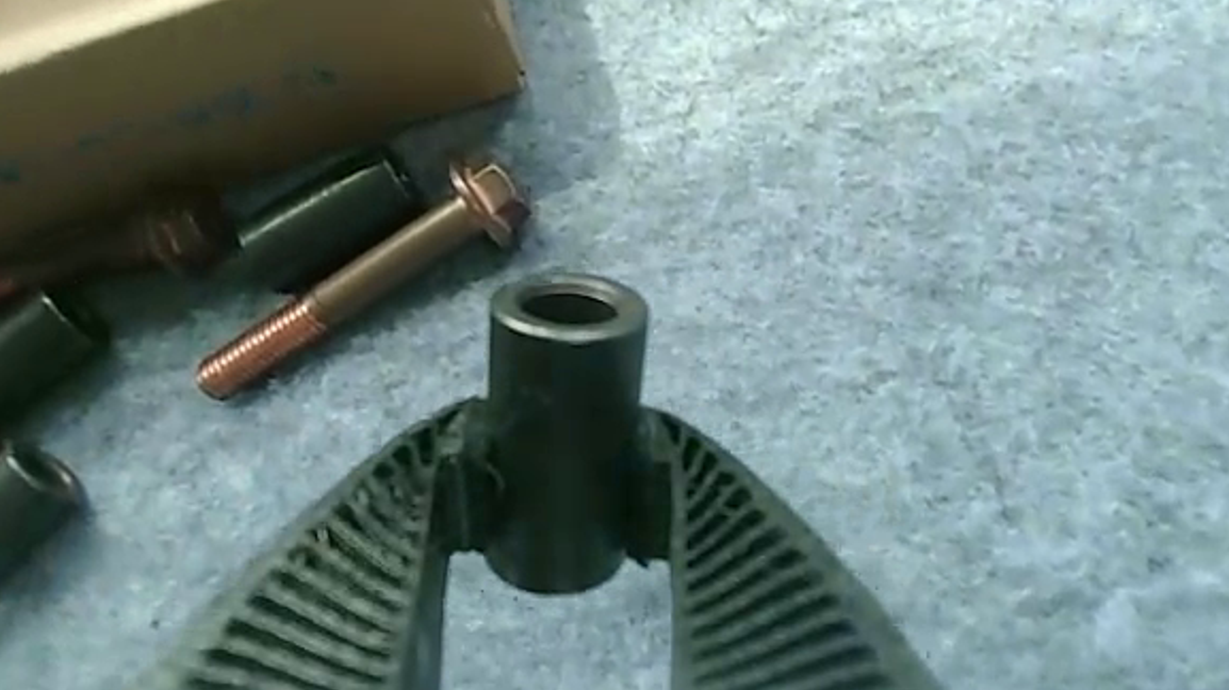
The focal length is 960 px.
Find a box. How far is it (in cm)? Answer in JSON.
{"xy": [318, 9], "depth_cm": 17.4}
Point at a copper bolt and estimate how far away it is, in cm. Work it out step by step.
Pixel: (488, 207)
Edge pixels: (237, 336), (515, 187)
Size in pixels = √((515 - 237)² + (336 - 187)²) = 315 px
True size ≈ 6.4 cm
Depth = focal length × true size / size in pixels = 960 × 6.4 / 315 = 19.5 cm
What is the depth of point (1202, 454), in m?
0.156
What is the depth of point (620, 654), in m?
0.161
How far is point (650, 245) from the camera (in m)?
0.191
